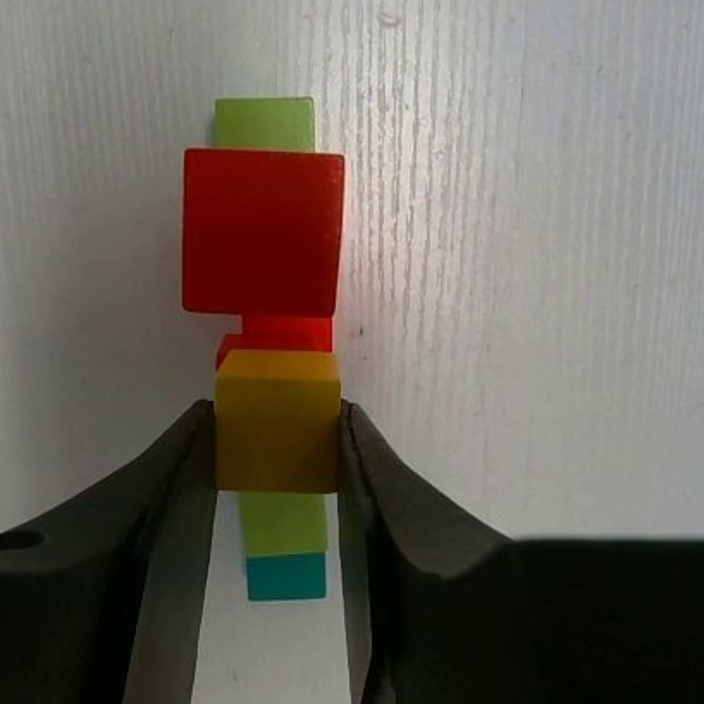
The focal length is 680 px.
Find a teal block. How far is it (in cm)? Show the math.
Position in the image: (279, 575)
Edge pixels: (249, 581), (324, 575)
Span in the image = sqrt((324 - 249)^2 + (581 - 575)^2) = 75 px
Real span ≈ 2.4 cm
Distance = focal length * real span / span in the image = 680 * 2.4 / 75 = 21.8 cm
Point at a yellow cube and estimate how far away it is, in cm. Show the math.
Position in the image: (279, 398)
Edge pixels: (277, 351), (277, 491)
Span in the image = 491 - 351 = 140 px
Real span ≈ 2.9 cm
Distance = focal length * real span / span in the image = 680 * 2.9 / 140 = 14.1 cm
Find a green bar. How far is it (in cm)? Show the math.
Position in the image: (248, 123)
Edge pixels: (216, 123), (314, 123)
Span in the image = 314 - 216 = 98 px
Real span ≈ 2.5 cm
Distance = focal length * real span / span in the image = 680 * 2.5 / 98 = 17.3 cm
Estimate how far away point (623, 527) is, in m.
0.228
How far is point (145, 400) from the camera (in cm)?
21.0
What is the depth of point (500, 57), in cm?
19.1
